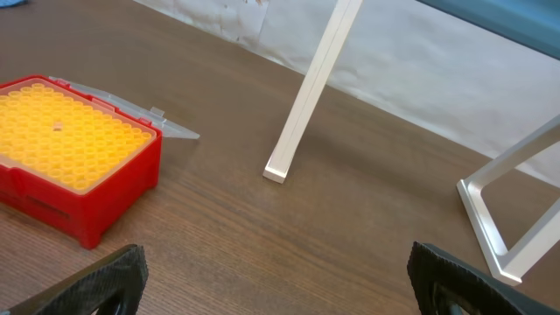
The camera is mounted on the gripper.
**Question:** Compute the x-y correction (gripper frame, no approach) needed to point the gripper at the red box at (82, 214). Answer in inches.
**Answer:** You'd move 5.1 inches left and 1.8 inches down.

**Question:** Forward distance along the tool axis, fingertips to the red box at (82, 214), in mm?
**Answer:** It's 70 millimeters.

